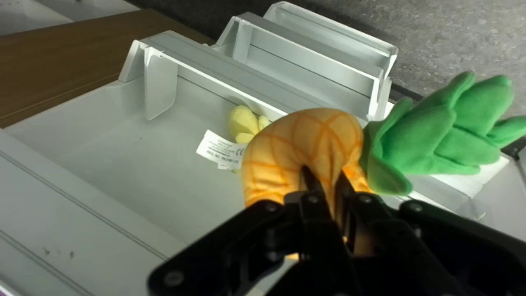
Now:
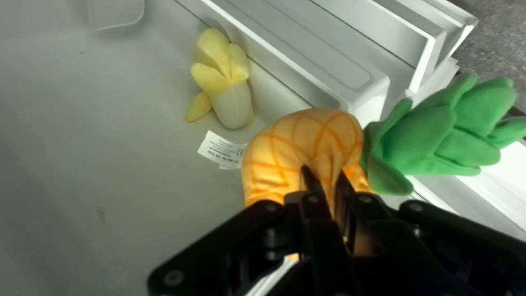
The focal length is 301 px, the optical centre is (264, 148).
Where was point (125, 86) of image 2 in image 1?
[182, 156]
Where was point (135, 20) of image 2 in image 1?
[171, 105]
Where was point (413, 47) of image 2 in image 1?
[363, 83]
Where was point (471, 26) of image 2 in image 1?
[395, 55]
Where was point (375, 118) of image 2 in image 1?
hidden
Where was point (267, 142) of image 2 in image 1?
moved
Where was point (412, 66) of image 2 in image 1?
[365, 95]
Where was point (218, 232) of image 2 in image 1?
on the gripper
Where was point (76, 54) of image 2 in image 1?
[138, 141]
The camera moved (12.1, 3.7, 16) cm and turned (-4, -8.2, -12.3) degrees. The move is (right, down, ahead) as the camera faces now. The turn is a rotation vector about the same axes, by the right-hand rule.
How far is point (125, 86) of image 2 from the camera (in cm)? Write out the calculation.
In image 1: (182, 156)
Lens distortion: small
Without the rotation = (182, 156) rotated by (4, 8.2, 12.3) degrees = (229, 122)
Shift in x = 229 - 125 = 104 px
Pixels from centre = 229 - 264 = -35 px
Depth = (focal length * move right - pixels from centre * move ahead) / shift = (301 * 12.1 - (-35) * 16) / 104 = (3642.1 - (-560)) / 104 = 4202.1 / 104 = 40.4 cm
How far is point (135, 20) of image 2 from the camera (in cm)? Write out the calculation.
In image 1: (171, 105)
Lens distortion: small
Without the rotation = (171, 105) rotated by (4, 8.2, 12.3) degrees = (228, 71)
Shift in x = 228 - 135 = 93 px
Pixels from centre = 228 - 264 = -36 px
Depth = (focal length * move right - pixels from centre * move ahead) / shift = (301 * 12.1 - (-36) * 16) / 93 = (3642.1 - (-576)) / 93 = 4218.1 / 93 = 45.4 cm
